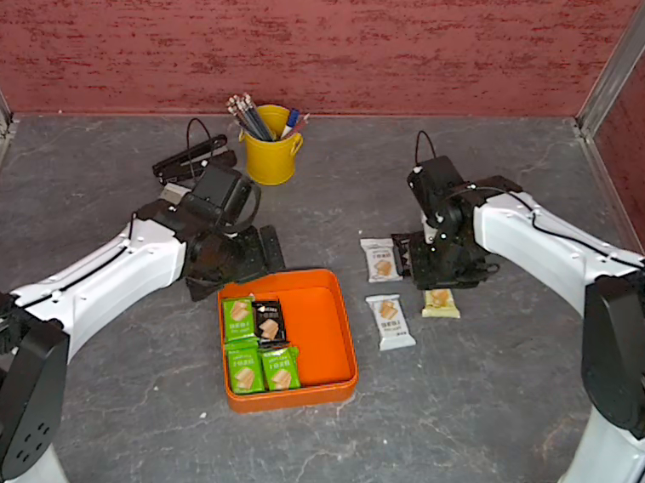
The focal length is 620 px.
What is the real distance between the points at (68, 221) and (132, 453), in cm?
41.3
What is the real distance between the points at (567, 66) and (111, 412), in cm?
101.2
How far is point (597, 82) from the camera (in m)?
1.200
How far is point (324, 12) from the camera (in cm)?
107.7
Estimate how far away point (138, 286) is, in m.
0.582
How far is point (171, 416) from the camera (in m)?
0.866
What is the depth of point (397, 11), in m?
1.079
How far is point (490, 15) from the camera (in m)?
1.089
